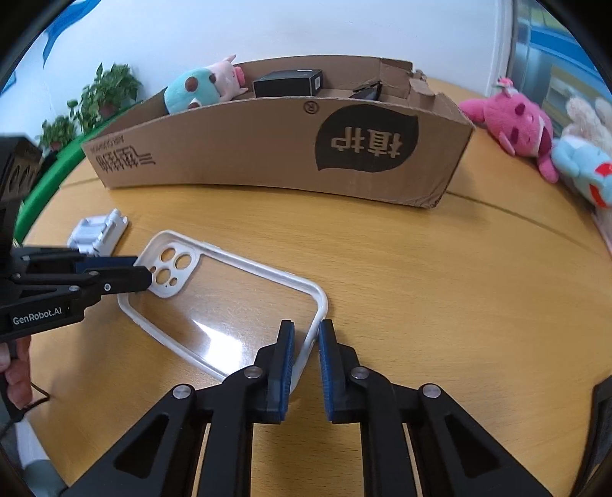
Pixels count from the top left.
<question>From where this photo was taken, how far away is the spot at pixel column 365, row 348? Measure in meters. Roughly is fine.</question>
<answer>The camera is 0.12 meters from the spot at pixel column 365, row 348.</answer>
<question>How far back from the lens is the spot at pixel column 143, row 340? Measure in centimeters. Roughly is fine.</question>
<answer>Close to 13 centimeters.</answer>
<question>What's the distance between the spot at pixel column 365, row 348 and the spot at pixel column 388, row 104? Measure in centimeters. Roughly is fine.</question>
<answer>Around 14 centimeters.</answer>
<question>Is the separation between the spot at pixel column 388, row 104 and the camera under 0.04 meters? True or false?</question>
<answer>False</answer>
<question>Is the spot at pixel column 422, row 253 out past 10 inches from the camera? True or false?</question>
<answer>False</answer>
